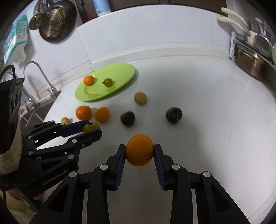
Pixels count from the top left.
The photo places point [181, 64] at a depth of 0.323m.
The 3D distance between point [181, 64] and the orange seen at [139, 150] comes to 0.351m.
Along the camera's viewing axis, the orange seen at [139, 150] is 0.101m out.
In this image, the depth of point [146, 80] is roughly 0.290m.
The photo places point [202, 149] at a depth of 0.141m.
From where the picture was taken, point [133, 35] is about 0.329m away.
